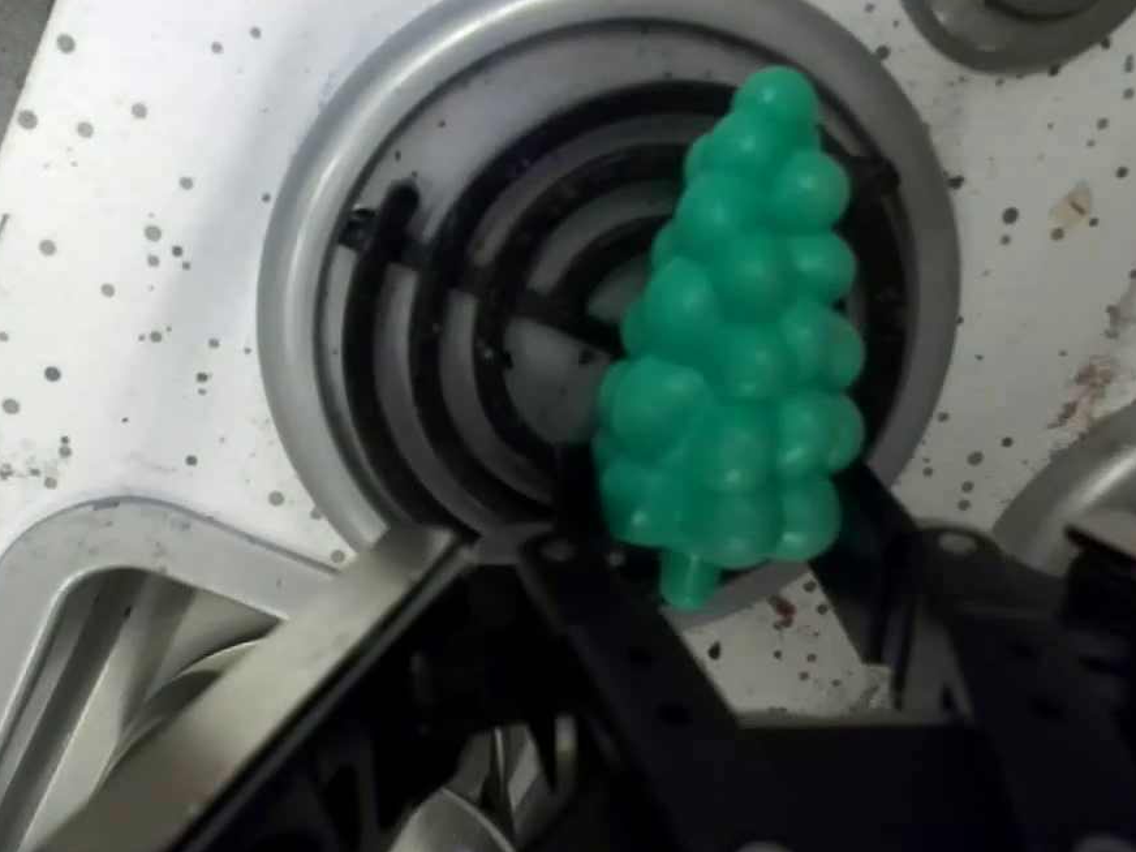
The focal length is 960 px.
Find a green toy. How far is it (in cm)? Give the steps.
Location: (730, 433)
Edges: (726, 568), (733, 96)
Span in pixels = √((733 − 726)² + (568 − 96)²) = 472 px
Real span ≈ 7.4 cm
Distance from the camera = focal length × real span ÷ span in pixels = 960 × 7.4 ÷ 472 = 15.1 cm
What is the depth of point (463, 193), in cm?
17.1
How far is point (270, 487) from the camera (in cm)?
19.9
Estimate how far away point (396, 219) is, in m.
0.171
